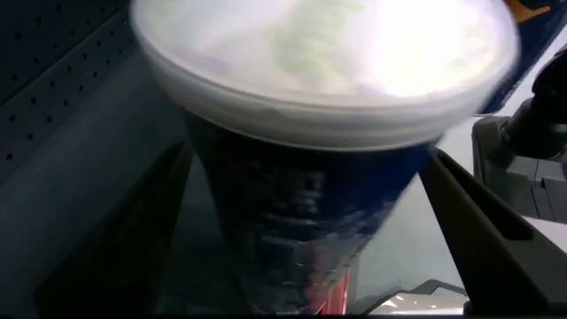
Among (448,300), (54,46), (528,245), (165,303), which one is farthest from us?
(448,300)

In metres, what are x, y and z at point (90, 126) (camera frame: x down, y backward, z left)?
(-0.042, -0.315, 0.205)

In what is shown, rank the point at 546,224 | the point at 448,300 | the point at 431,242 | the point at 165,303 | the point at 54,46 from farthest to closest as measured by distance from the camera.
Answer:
the point at 431,242
the point at 448,300
the point at 546,224
the point at 54,46
the point at 165,303

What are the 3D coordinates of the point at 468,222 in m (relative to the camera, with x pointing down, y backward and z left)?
(0.018, -0.093, -0.060)

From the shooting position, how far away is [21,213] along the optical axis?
250 mm

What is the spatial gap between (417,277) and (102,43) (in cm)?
126.7

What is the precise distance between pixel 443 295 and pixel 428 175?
103.1 centimetres

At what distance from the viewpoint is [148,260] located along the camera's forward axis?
0.084m

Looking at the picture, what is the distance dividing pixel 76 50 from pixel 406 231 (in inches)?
51.70

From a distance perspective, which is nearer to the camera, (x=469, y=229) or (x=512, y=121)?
(x=469, y=229)

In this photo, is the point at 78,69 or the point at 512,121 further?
the point at 512,121

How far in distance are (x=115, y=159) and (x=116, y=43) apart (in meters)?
0.181

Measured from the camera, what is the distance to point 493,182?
47.1 centimetres

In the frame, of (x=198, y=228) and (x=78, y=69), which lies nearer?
(x=198, y=228)

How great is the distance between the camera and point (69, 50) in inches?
12.32

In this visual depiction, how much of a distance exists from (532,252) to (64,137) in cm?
37.3

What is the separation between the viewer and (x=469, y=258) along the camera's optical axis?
9.3 centimetres

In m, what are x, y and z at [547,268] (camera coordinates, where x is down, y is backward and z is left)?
(0.026, -0.073, -0.066)

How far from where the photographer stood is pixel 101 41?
35.2cm

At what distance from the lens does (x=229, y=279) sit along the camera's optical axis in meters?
0.222

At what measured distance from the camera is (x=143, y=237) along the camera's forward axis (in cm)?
8.2

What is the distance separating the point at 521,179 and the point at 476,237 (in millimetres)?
496

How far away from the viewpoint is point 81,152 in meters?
0.292
